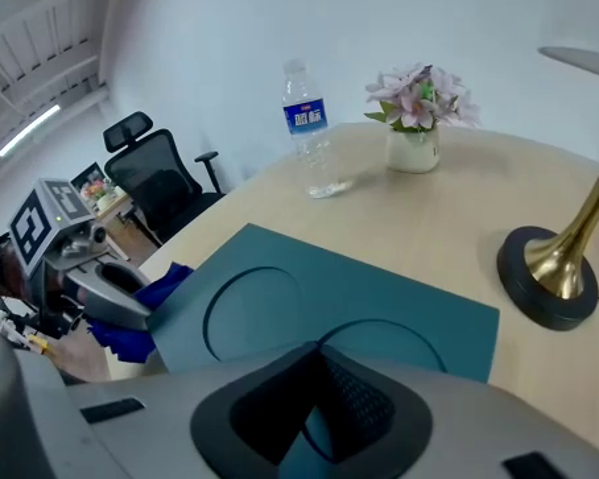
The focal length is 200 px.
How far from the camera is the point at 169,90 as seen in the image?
129.3 centimetres

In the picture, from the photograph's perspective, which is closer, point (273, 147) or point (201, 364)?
point (201, 364)

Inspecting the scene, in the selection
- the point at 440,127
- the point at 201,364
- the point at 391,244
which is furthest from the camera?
the point at 440,127

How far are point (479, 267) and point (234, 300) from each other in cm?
25.3

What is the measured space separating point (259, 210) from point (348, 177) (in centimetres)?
19.4

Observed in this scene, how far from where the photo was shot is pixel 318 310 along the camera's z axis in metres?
0.125

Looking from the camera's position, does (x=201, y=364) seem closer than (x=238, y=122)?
Yes

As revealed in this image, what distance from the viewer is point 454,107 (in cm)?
22.4

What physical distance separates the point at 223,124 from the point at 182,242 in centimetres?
115.7

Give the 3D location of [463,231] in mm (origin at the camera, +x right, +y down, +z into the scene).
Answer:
(214, -12, 209)

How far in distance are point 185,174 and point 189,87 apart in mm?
642

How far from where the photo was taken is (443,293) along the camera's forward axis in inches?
4.07

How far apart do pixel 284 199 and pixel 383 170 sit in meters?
0.212

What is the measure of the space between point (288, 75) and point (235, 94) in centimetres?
102.1

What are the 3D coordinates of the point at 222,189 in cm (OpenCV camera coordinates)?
(-70.3, -45.4, 174.6)

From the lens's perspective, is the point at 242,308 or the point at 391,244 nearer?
the point at 242,308

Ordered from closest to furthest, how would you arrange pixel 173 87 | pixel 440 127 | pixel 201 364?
pixel 201 364, pixel 440 127, pixel 173 87

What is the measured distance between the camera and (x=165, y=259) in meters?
0.362

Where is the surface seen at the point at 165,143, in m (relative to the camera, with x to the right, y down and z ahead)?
(-0.925, -0.655, 1.175)

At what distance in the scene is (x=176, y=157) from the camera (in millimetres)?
1251

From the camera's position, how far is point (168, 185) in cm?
124.4

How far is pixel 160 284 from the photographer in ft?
0.615

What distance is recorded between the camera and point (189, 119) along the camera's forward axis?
139.9 cm
